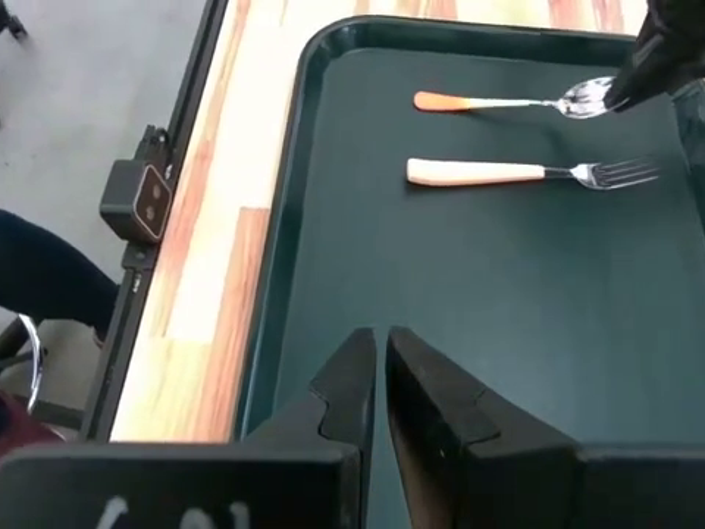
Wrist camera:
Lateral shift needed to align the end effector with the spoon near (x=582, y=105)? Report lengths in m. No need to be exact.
right by 0.21 meters
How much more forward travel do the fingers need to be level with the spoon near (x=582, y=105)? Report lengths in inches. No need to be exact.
about 14 inches
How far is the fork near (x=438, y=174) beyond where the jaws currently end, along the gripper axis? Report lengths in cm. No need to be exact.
about 29 centimeters
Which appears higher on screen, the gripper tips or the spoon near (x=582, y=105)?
the spoon near (x=582, y=105)
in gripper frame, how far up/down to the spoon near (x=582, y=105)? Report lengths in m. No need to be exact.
up by 0.04 meters
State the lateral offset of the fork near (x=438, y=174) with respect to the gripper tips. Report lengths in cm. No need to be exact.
right by 7 centimeters
